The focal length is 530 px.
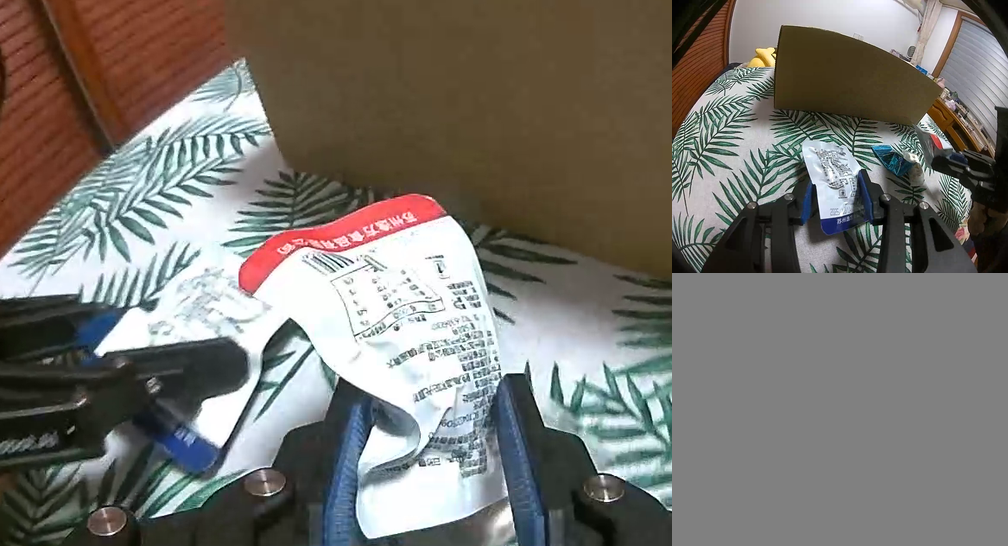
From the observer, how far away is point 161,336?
0.200 m

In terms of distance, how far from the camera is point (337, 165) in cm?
27.9

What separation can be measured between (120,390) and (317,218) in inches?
5.75

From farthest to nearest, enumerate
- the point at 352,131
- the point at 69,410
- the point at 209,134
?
the point at 209,134, the point at 352,131, the point at 69,410

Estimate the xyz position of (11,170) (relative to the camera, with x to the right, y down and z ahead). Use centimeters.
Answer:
(-50.3, -14.4, 69.3)

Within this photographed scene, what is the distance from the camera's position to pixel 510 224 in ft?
0.732

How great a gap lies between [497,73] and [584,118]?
1.35 inches

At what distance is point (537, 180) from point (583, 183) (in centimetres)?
2.0

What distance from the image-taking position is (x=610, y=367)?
0.548ft

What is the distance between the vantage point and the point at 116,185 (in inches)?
14.72

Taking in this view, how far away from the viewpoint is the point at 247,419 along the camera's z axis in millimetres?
199

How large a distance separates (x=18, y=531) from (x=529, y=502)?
0.730ft

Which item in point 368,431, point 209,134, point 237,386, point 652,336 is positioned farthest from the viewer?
point 209,134

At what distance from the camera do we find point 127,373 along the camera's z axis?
16.2 cm

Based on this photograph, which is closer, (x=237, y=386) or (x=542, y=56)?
(x=542, y=56)

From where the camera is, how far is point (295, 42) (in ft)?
0.737

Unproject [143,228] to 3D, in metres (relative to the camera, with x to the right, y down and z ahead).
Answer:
(-0.121, -0.027, 0.317)

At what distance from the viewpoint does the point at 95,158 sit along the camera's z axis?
0.803 m

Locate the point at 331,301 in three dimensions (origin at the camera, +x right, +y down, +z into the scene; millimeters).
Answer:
(-1, 6, 115)

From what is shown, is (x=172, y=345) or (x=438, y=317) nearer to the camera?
(x=438, y=317)

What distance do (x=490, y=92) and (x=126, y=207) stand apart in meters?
0.261

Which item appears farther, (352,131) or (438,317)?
(352,131)

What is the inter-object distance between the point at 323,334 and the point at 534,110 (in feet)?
0.373
